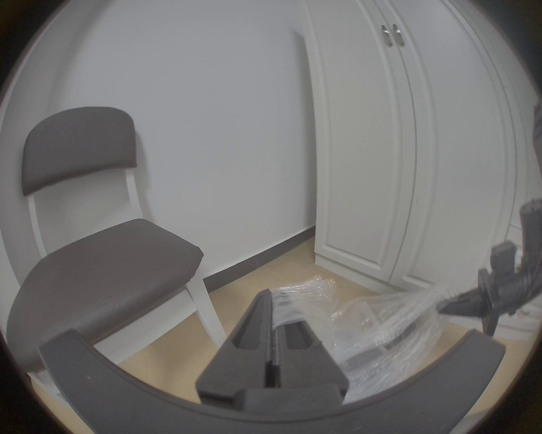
**Question:** Point <323, 150> — depth?
**Answer:** The depth is 57.8 cm.

**Question:** Depth of point <364, 268> from the viewer?
**Answer:** Point <364, 268> sits about 55.9 cm away.

**Question:** Can you tell me which is farther away, point <273, 268> or point <330, 137>?
**Answer:** Point <273, 268> is the farther one.

**Question:** camera to point <222, 115> distance pls
**Answer:** Its depth is about 50.4 cm.

**Question:** Measure the straight-line distance from point <330, 137> to point <273, 268>.
**Answer:** About 72.0 cm, straight-line.

**Question:** Of point <330, 161> and point <341, 130>, which is a longer way from the camera?
**Answer:** Point <330, 161> is farther.

